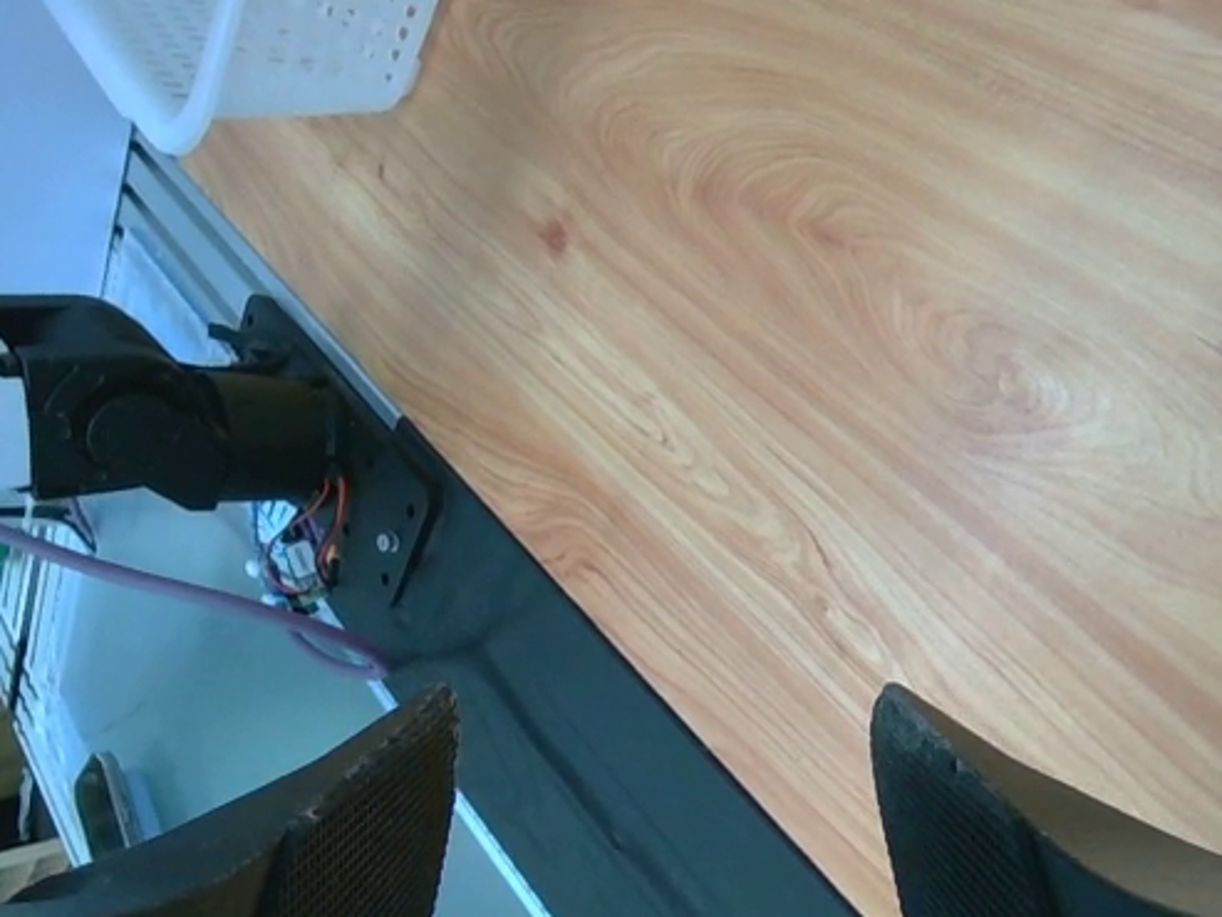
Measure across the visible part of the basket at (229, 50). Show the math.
Physical size ≈ 13.4 cm
Opposite edges: (90, 68), (417, 68)
Size in pixels = 417 - 90 = 327 px
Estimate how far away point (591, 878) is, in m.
0.392
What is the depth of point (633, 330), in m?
0.359
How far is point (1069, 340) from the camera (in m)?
0.256
